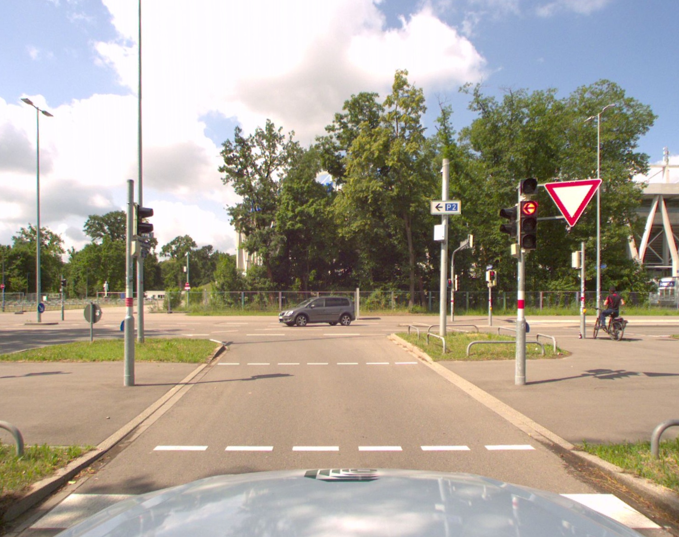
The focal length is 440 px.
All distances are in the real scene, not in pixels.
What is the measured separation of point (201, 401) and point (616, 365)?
835cm

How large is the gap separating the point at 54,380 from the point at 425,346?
8.84 meters

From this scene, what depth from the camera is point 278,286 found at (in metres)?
43.0

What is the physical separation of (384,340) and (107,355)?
27.5 feet

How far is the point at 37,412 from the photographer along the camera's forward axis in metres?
5.67

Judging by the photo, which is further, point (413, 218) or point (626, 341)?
point (413, 218)

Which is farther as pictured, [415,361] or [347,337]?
[347,337]

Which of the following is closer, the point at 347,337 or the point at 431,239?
the point at 347,337

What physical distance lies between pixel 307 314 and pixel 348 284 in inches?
859

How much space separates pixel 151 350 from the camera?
1155 centimetres

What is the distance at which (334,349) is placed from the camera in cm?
1262

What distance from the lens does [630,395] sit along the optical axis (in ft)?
21.8

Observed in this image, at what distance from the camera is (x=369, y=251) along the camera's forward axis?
143 feet

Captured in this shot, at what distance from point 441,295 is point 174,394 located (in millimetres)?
39987

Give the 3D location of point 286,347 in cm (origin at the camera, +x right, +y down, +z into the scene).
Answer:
(-162, 239, 1347)

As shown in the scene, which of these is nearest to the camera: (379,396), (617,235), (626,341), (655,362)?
(379,396)

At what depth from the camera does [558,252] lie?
4541cm

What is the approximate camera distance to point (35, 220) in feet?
82.8

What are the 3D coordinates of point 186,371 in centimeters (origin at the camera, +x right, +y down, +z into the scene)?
(-320, 212, 911)

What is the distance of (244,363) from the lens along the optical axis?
10166 millimetres

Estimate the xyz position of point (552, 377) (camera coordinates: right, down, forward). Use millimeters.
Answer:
(3892, 1968, 8049)

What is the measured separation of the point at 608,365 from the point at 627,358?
4.56 feet

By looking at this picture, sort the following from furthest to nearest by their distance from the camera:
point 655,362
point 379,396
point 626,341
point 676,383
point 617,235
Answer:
point 617,235 > point 626,341 > point 655,362 > point 676,383 > point 379,396
